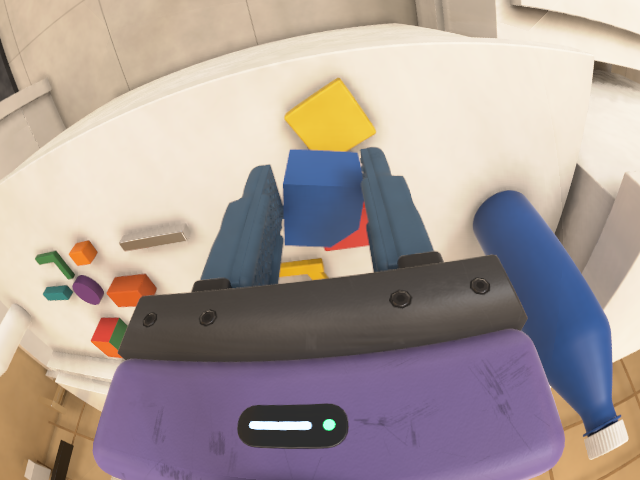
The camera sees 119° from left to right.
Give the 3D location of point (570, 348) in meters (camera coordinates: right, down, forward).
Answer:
(0.160, 0.069, 0.143)

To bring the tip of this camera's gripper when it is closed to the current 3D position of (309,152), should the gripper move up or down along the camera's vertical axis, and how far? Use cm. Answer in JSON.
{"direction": "up", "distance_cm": 2.1}

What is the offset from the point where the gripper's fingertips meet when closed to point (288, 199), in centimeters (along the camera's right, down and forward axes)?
(-1.6, 0.9, 0.1)

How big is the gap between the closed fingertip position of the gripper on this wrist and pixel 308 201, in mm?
12

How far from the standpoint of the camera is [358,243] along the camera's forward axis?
0.827ft

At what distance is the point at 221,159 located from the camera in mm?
244

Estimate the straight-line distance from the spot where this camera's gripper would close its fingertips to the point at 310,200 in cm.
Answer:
1.1

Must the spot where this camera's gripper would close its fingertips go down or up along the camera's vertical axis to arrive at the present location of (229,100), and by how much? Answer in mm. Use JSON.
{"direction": "up", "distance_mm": 76}

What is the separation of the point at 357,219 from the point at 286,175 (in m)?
0.043

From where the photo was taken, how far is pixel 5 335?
373mm

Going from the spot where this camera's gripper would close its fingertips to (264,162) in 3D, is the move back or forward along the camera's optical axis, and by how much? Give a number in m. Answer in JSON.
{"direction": "forward", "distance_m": 0.096}

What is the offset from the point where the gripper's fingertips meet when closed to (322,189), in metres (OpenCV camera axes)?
(0.001, 0.005, -0.003)

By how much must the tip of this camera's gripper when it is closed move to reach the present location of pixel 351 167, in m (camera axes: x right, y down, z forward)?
(0.017, -0.009, 0.011)

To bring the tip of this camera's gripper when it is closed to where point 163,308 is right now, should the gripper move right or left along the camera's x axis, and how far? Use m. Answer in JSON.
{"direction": "left", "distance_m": 0.040}

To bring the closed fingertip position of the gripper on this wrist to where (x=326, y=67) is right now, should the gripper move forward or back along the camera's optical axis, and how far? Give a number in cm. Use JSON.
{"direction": "forward", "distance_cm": 4.5}

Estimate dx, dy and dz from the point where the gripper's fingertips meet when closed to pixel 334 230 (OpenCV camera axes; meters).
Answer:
(0.008, 0.024, 0.014)

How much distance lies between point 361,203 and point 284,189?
0.039 metres

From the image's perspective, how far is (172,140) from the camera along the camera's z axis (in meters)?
0.230

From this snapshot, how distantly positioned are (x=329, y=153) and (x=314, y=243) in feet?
0.173

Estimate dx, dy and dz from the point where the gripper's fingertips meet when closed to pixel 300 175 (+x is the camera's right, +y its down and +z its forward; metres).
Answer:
(-0.010, -0.003, 0.002)
